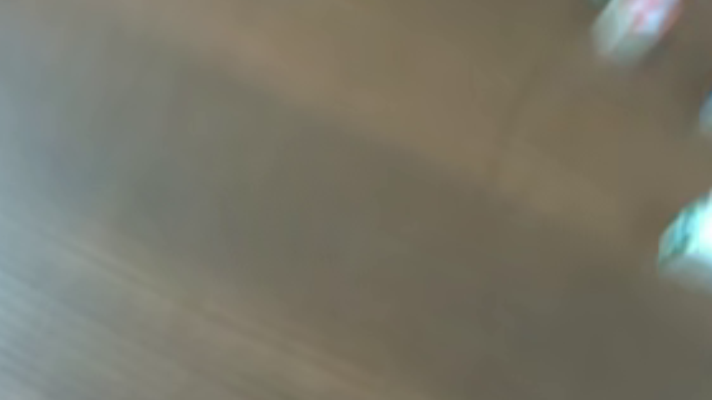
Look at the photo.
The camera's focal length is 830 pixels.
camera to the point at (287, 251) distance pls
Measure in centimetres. I'd estimate 41.3cm.
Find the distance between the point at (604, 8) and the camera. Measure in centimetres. Maybe 56.6cm.
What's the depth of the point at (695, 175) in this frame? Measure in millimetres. About 520mm from the camera.
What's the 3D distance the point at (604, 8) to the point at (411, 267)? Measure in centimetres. They're about 25.5cm apart.
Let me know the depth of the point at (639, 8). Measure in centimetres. The point at (639, 8) sits about 53.2cm away.
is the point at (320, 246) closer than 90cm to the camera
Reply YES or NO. YES
